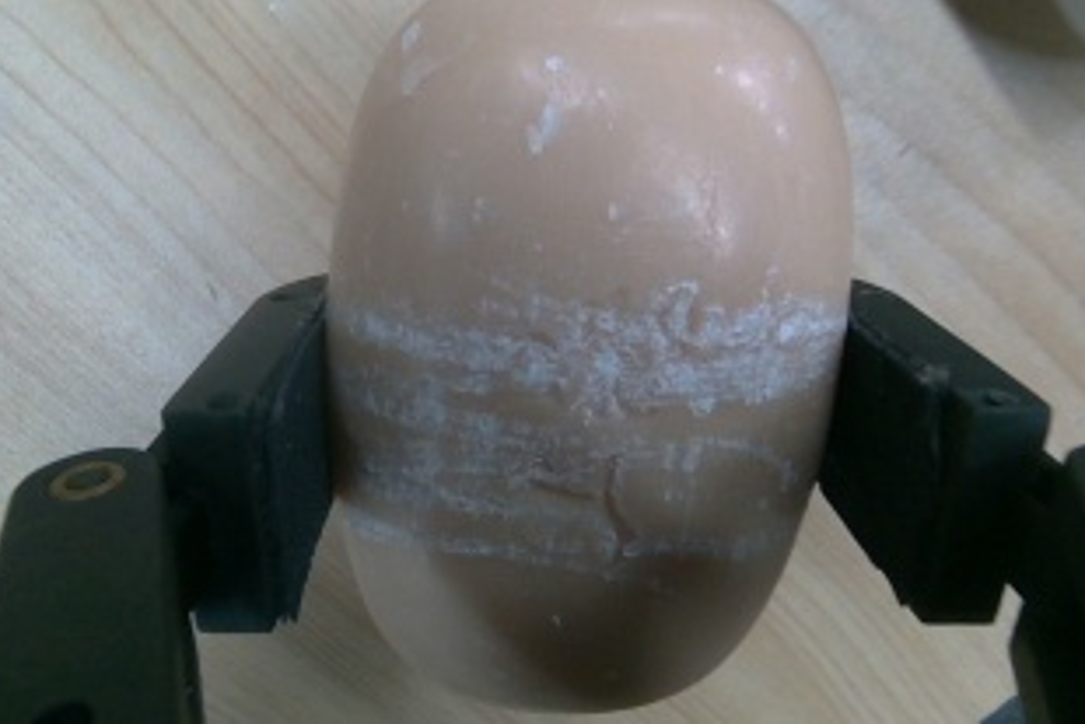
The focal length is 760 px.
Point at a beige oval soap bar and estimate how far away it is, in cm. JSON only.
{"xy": [586, 292], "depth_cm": 7.0}
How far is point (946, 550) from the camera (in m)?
0.07
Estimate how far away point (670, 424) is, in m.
0.07
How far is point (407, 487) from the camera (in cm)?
8.0
